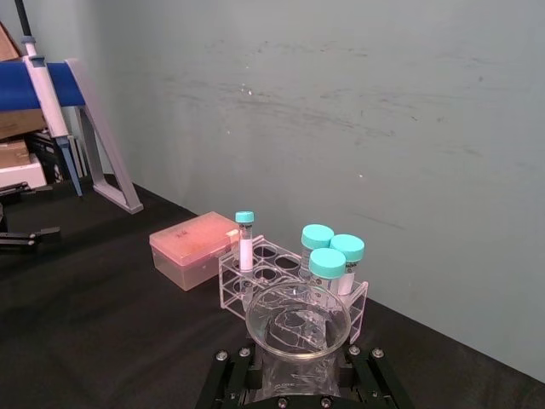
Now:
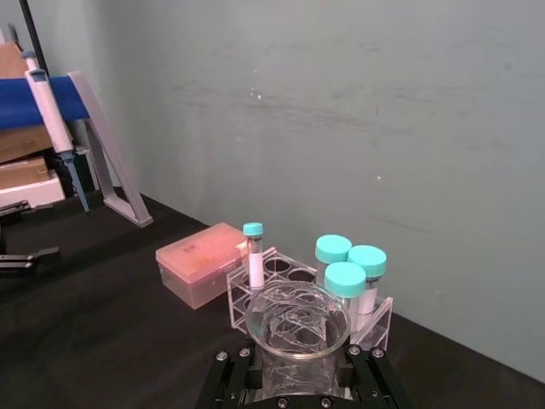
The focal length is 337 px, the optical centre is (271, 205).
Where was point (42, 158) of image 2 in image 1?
[22, 142]
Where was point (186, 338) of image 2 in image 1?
[178, 316]
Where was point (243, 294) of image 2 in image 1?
[234, 276]
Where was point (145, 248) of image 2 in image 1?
[134, 234]
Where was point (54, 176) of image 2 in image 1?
[36, 161]
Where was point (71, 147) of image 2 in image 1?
[66, 133]
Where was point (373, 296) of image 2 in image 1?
[351, 280]
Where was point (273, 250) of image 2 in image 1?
[261, 237]
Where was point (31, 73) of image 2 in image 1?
[30, 59]
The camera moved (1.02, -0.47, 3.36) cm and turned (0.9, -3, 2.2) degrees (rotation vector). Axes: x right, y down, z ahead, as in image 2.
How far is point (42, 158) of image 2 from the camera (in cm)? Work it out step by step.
In image 1: (22, 142)
Lens distortion: small
Corrected for the turn = (22, 142) rotated by (-0.9, 3, -2.2) degrees = (47, 159)
Shift in x = 47 - 42 = 5 px, too small to triangulate
Estimated depth: about 169.3 cm
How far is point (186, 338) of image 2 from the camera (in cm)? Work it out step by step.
In image 1: (178, 316)
Lens distortion: small
Corrected for the turn = (178, 316) rotated by (-0.9, 3, -2.2) degrees = (201, 324)
Shift in x = 201 - 186 = 15 px
Pixels from centre = 201 - 271 = -70 px
Depth = (focal length * move right - pixels from centre * move ahead) / shift = (337 * 1.02 - (-70) * 3.36) / 15 = (343.74 - (-235.2)) / 15 = 578.94 / 15 = 38.6 cm
